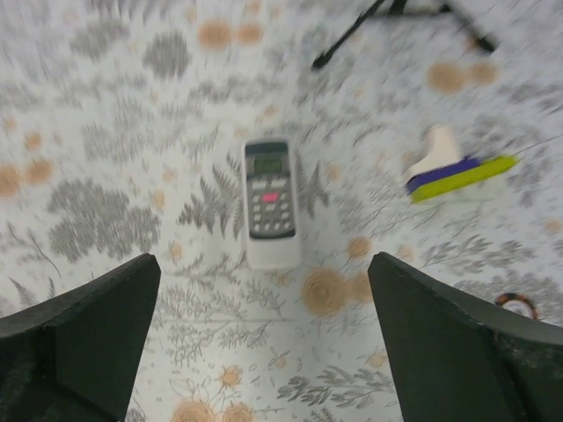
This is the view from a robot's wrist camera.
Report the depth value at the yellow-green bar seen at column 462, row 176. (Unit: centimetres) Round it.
roughly 36 cm
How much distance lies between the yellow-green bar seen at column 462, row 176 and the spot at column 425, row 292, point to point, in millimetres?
roughly 293 mm
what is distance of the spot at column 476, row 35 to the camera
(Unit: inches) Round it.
roughly 16 in
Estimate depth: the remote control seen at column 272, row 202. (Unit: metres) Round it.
roughly 0.37 m
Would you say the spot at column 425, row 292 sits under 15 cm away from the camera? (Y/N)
Y
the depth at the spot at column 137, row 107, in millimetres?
roughly 420 mm
